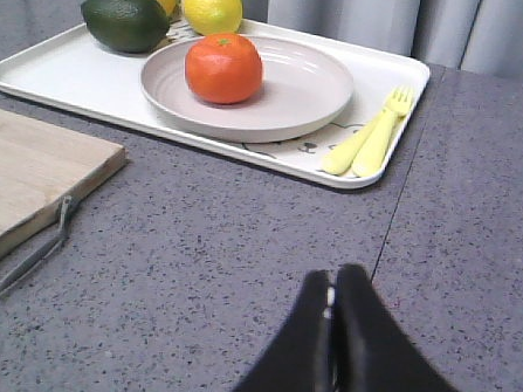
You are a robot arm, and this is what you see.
If I drew a straight line from the orange seen at (x=224, y=62) to the plate seen at (x=307, y=84), how long would it be? No need to be exact. -> approx. 116 mm
Set the gripper width for the orange seen at (x=224, y=62): how wide is it? No need to be exact. -> approx. 68 mm
Please tell me the depth of the orange seen at (x=224, y=62) as seen from the camera. No need to be exact. -> approx. 506 mm
